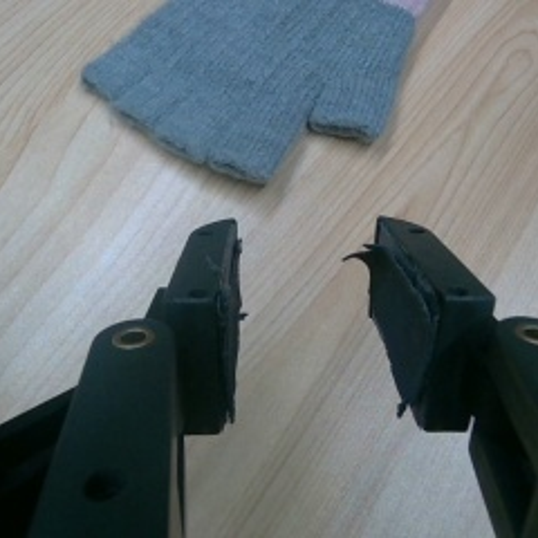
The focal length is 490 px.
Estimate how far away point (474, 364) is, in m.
0.08
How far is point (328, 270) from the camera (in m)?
0.17
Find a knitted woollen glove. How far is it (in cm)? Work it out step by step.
Position in the image: (232, 72)
Edge pixels: (95, 91), (395, 91)
Apparent size = 395 - 95 = 300 px
True size ≈ 11.8 cm
Distance from the camera = focal length * true size / apparent size = 490 * 11.8 / 300 = 19.3 cm
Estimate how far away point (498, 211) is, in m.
0.18
